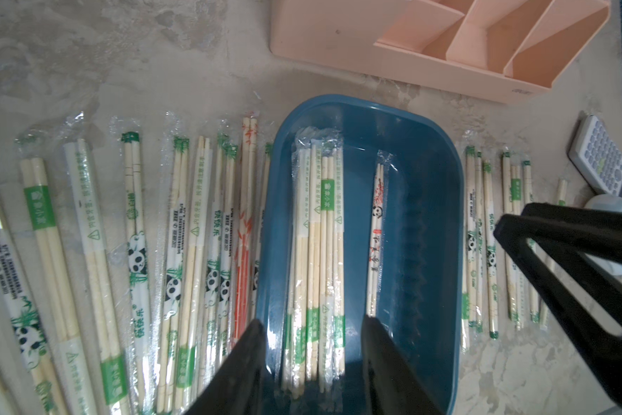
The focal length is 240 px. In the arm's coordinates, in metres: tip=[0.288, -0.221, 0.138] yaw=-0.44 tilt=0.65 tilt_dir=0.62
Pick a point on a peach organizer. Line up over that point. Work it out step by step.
Peach organizer: pixel (487, 45)
Where the gripper would land: (273, 276)
Gap right in the image ≈ 0.225 m
Gap up in the image ≈ 0.220 m
Image right, in the arm's axes = (cos(yaw), sin(yaw)) = (cos(-0.44), sin(-0.44)) = (0.905, -0.426)
Image up, in the arm's axes = (-sin(yaw), cos(yaw)) = (0.426, 0.905)
Move = gap right · image right + gap up · image up = 0.225 · (0.905, -0.426) + 0.220 · (0.426, 0.905) = (0.297, 0.103) m
Goal = tip + move = (0.288, -0.221) + (0.297, 0.103) = (0.585, -0.118) m
Length of the move = √(0.297² + 0.103²) = 0.314 m
Lined up already (within 0.02 m)? 0.314 ≥ 0.02, so no
